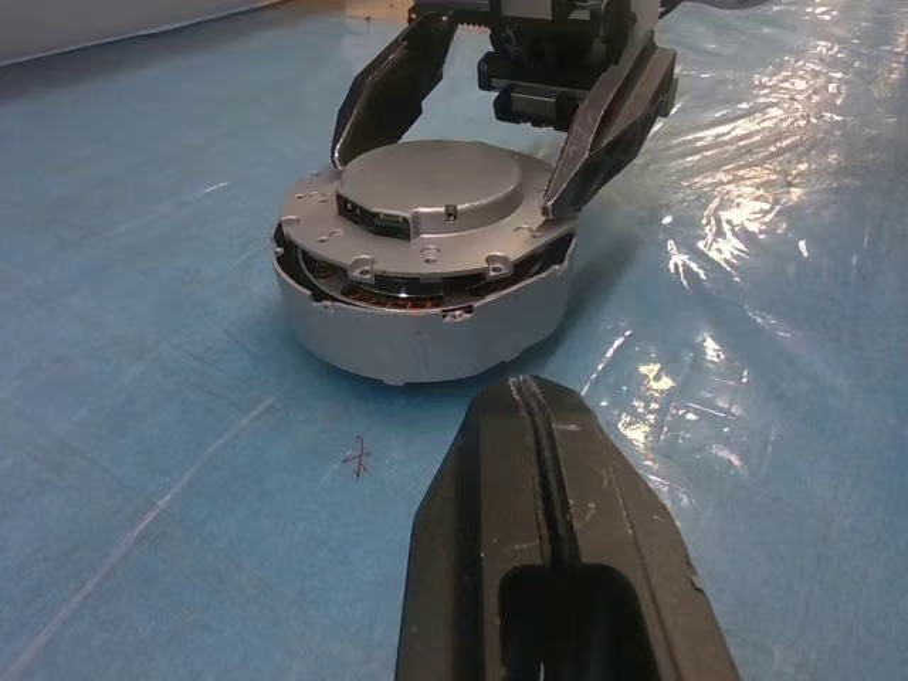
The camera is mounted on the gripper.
(1) At what distance from the camera does the motor housing appear?
Solution: about 149 millimeters
(2) Tell me if the motor housing would slide into a 200 millimeters opening without touching the sides. Reply YES or NO.
Solution: YES
